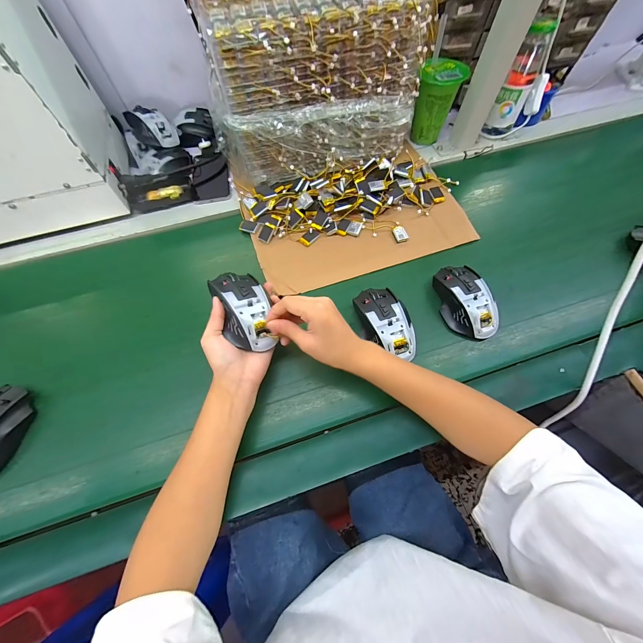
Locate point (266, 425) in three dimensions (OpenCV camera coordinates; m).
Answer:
(-0.069, 0.131, 0.350)

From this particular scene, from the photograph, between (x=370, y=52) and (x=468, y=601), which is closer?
(x=468, y=601)

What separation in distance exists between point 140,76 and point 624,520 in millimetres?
925

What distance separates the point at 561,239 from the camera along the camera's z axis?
0.510 meters

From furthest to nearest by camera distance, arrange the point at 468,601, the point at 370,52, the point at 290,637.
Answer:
1. the point at 370,52
2. the point at 290,637
3. the point at 468,601

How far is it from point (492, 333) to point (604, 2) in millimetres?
699

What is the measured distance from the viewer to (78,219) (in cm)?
48.2

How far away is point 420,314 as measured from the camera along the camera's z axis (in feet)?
1.700

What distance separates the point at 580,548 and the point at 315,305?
0.956ft

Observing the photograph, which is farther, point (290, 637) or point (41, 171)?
point (41, 171)

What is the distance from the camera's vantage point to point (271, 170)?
50.8 centimetres

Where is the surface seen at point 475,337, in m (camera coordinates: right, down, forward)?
(0.215, 0.022, 0.392)

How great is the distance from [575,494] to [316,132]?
1.806 feet

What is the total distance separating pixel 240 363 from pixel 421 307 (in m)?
0.351

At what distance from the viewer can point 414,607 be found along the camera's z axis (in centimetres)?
27.8

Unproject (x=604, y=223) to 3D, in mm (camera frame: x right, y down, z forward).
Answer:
(493, -171, 488)

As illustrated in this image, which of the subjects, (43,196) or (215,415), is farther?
(43,196)

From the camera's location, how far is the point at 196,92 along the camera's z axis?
59.4 centimetres

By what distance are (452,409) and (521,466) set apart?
0.081 m

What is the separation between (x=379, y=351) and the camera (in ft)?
1.074

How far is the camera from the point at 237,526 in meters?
0.382

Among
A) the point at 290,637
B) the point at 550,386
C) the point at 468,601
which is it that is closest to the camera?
the point at 468,601

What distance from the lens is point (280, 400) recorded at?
14.34 inches
